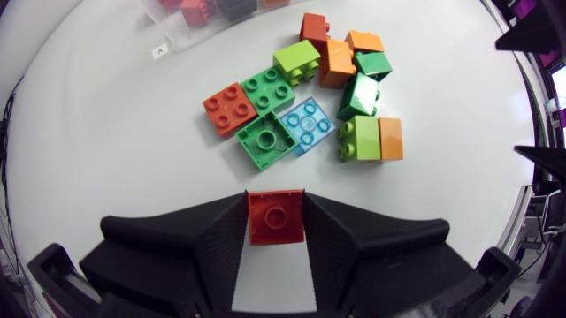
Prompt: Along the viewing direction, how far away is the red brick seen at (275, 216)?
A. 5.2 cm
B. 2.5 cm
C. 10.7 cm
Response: C.

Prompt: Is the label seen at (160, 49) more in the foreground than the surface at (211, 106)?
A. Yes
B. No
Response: B.

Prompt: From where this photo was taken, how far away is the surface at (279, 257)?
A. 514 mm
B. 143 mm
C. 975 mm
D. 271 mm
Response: B.

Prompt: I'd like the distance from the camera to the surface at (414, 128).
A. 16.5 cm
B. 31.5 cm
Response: A.

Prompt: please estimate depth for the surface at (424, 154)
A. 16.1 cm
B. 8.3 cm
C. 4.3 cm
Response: A.

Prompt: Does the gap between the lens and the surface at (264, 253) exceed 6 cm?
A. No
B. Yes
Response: B.

